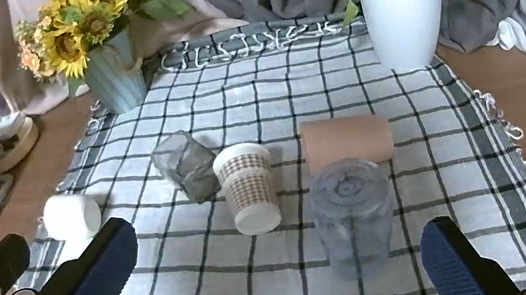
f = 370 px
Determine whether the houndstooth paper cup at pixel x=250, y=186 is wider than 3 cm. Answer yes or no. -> yes
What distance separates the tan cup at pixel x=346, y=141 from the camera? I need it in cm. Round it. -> 43
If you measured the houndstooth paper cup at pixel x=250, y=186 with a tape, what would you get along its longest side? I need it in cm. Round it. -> 11
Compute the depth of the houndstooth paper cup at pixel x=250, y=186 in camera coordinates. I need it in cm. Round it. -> 41
